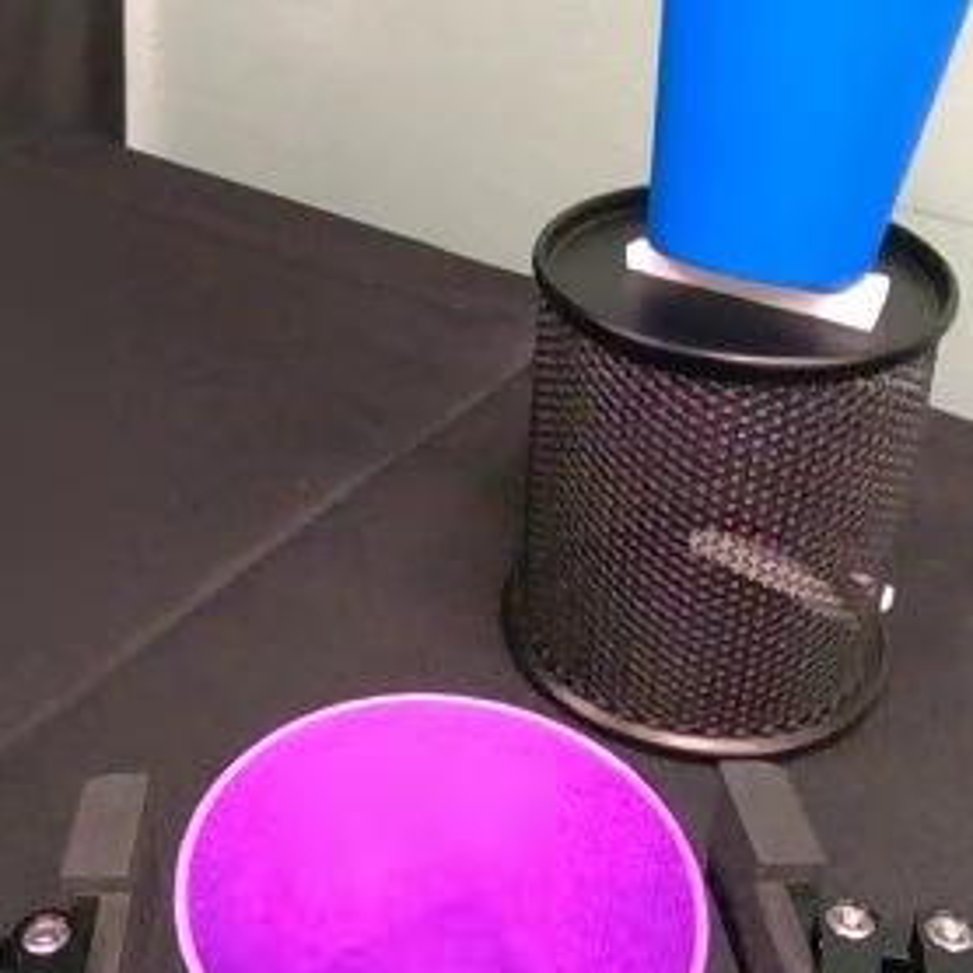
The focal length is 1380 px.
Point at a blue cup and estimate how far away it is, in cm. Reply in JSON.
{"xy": [813, 47], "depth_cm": 24.0}
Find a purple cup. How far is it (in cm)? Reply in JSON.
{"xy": [439, 908], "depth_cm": 17.3}
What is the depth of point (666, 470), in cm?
26.3
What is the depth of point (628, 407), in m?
0.263
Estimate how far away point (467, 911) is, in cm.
17.3
